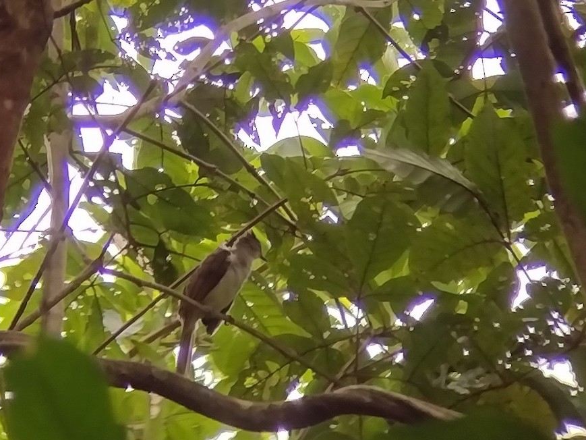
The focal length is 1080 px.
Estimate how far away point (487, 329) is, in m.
1.342
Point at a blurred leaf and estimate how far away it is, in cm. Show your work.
Position in the image: (425, 173)
Edge pixels: (365, 148), (478, 194)
Size in pixels = sqrt((478 - 365)**2 + (194 - 148)**2) = 122 px
True size ~ 15.2 cm
Distance from the camera = focal length * true size / size in pixels = 1080 * 15.2 / 122 = 134.6 cm
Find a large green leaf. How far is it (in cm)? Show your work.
Position in the image: (500, 165)
Edge pixels: (483, 110), (516, 222)
Size in pixels = sqrt((516 - 483)**2 + (222 - 110)**2) = 117 px
True size ~ 14.3 cm
Distance from the camera = focal length * true size / size in pixels = 1080 * 14.3 / 117 = 132.0 cm
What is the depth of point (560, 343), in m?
1.349
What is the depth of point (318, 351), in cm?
149.3
